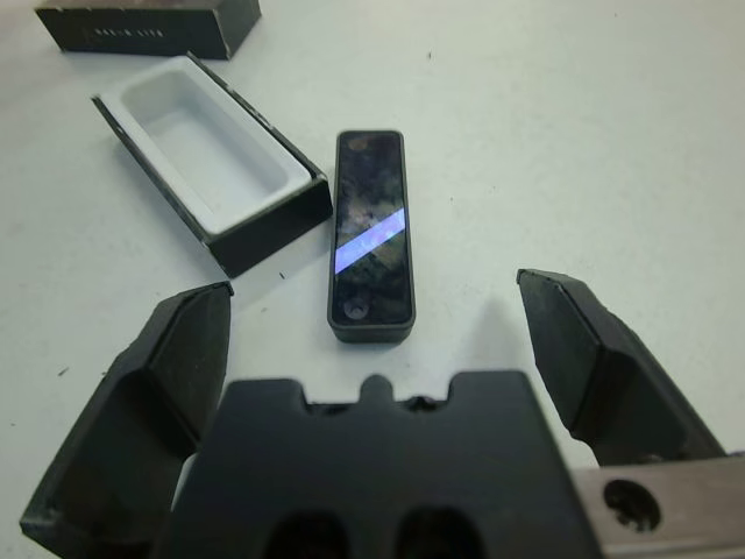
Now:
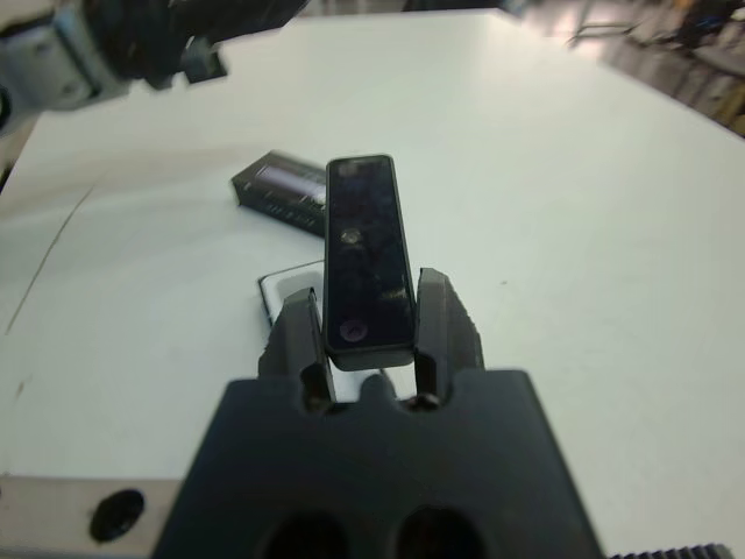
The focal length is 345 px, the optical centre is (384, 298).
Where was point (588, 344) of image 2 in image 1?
[537, 99]
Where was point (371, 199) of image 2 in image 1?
moved
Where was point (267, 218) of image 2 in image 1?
[102, 55]
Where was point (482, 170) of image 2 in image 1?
out of view
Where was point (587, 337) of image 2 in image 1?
[534, 92]
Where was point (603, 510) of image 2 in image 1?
[592, 244]
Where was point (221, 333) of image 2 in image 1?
[70, 188]
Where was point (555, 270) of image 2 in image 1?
[484, 38]
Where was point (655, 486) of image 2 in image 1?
[641, 210]
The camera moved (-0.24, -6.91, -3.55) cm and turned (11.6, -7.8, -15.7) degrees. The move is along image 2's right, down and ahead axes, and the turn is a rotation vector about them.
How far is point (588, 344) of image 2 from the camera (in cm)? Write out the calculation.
Match in image 1: (537, 99)
Lens distortion: small
Without the rotation = (537, 99) rotated by (-11.6, 7.8, 15.7) degrees = (622, 224)
Disparity in y = 224 - 344 = -120 px
Pixels from centre = 224 - 298 = -74 px
Depth = (focal length × move down - pixels from centre × move ahead) / disparity = (345 × (-6.91) - (-74) × (-3.55)) / (-120) = (-2383.95 - 262.7) / (-120) = -2646.65 / (-120) = 22.1 cm
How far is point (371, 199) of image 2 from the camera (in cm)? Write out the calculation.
Match in image 1: it moved, so can't triangulate
Depth by eye ≈ 12.2 cm
